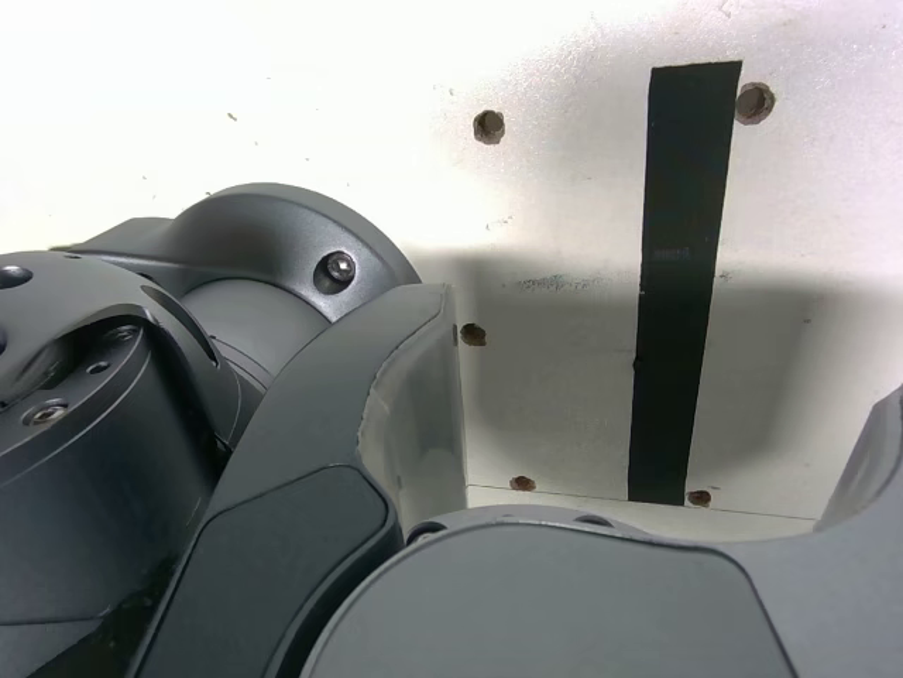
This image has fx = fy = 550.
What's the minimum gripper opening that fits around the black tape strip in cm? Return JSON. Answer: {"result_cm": 2.0}
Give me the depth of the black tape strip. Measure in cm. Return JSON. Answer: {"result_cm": 13.5}
